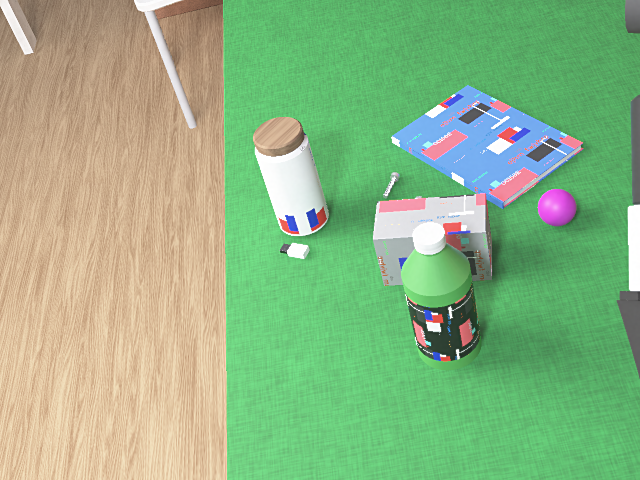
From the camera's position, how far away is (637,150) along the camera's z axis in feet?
2.056

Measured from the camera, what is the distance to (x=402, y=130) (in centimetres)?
125.9

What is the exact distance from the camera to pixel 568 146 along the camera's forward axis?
3.826ft

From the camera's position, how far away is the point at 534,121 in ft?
3.984

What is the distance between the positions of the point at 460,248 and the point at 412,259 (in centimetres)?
13.1

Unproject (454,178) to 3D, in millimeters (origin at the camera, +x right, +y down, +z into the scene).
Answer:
(167, -77, 1180)

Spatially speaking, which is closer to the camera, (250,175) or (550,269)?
(550,269)

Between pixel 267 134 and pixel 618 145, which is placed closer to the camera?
pixel 267 134

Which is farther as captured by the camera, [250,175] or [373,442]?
[250,175]

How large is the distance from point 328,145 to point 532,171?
0.940 feet

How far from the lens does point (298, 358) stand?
1030 mm

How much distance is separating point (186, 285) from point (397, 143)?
1.386m

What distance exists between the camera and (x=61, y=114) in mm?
3287

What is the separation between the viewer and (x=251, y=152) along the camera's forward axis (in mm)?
1313

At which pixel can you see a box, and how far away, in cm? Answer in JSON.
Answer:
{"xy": [445, 211], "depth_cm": 103.4}

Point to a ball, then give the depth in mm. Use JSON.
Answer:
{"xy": [557, 207], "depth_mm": 1058}

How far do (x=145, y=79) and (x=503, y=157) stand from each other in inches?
92.92

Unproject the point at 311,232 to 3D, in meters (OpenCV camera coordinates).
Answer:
(-0.010, -0.009, 1.159)

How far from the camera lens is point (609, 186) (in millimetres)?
1116
